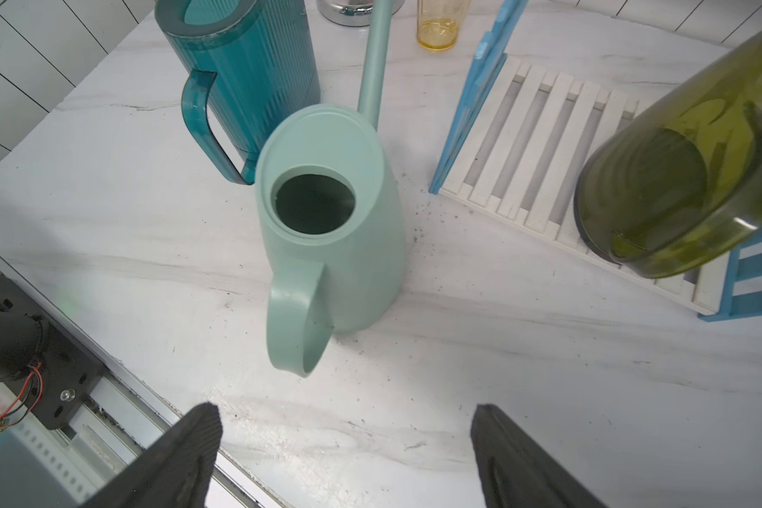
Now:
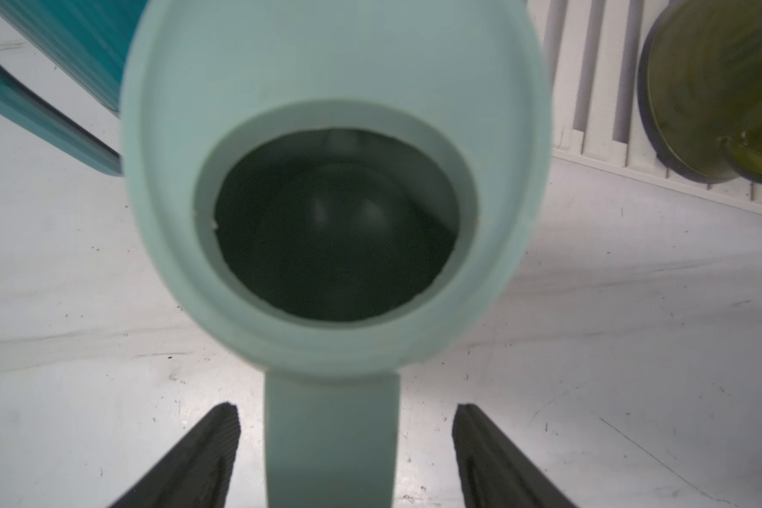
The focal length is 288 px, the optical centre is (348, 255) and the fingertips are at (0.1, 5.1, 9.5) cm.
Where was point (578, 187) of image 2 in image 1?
[523, 249]
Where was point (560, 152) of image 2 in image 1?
[508, 221]
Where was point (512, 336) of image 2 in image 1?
[449, 338]
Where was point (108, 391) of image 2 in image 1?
[189, 304]
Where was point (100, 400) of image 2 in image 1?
[184, 308]
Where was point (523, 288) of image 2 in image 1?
[464, 308]
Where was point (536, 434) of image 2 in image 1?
[452, 410]
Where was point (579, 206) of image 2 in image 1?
[521, 261]
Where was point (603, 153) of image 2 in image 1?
[539, 228]
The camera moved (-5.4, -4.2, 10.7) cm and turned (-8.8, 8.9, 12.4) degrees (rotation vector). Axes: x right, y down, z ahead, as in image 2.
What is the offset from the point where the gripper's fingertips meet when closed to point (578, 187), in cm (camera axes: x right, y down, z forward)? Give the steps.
Match in image 1: (523, 249)
Lens distortion: small
Corrected for the turn = (523, 249) rotated by (8.8, -8.9, -12.4) degrees = (461, 176)
Disparity in x = 461 − 578 = -117 px
Pixels from centre = 461 − 348 = 113 px
Depth = (focal length × move right − pixels from centre × move ahead) / disparity = (288 × (-5.4) − 113 × 10.7) / (-117) = (-1555.2 − 1209.1) / (-117) = -2764.3 / (-117) = 23.6 cm
Right of the camera ≈ 19.0 cm
Down from the camera ≈ -5.2 cm
Offset = (right, down, depth) − fingertips = (19.0, -5.2, 23.6) − (0.1, 5.1, 9.5) = (18.9, -10.3, 14.1) cm
Between the fingers? no
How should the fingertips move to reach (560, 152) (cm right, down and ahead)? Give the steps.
Match in image 1: (508, 221)
Lens distortion: small
Corrected for the turn = (508, 221) rotated by (8.8, -8.9, -12.4) degrees = (444, 151)
Disparity in x = 444 − 560 = -116 px
Pixels from centre = 444 − 348 = 96 px
Depth = (focal length × move right − pixels from centre × move ahead) / disparity = (288 × (-5.4) − 96 × 10.7) / (-116) = (-1555.2 − 1027.2) / (-116) = -2582.4 / (-116) = 22.3 cm
Right of the camera ≈ 16.5 cm
Down from the camera ≈ -7.5 cm
Offset = (right, down, depth) − fingertips = (16.5, -7.5, 22.3) − (0.1, 5.1, 9.5) = (16.4, -12.6, 12.8) cm
Between the fingers? no
